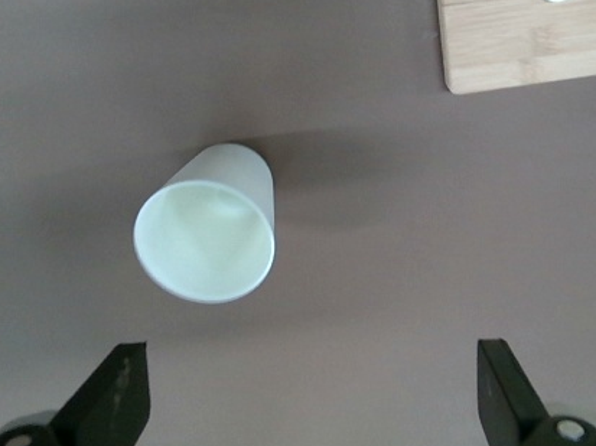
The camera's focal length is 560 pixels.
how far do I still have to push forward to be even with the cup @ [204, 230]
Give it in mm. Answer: 195 millimetres
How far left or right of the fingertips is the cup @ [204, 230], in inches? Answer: Left by 3.2 inches
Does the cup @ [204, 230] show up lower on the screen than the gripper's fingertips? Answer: No
